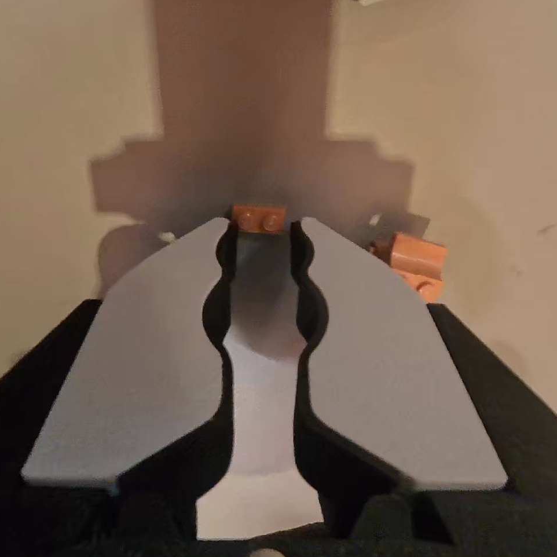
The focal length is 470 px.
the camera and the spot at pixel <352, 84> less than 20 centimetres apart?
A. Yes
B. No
A
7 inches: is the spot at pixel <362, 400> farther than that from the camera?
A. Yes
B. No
B
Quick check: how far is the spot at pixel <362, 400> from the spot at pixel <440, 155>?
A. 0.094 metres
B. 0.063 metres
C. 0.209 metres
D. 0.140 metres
A
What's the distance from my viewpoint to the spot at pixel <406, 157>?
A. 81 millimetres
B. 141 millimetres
B
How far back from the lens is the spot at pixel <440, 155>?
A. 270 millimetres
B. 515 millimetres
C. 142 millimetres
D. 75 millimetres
C
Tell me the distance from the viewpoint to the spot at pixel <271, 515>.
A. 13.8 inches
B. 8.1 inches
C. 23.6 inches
B
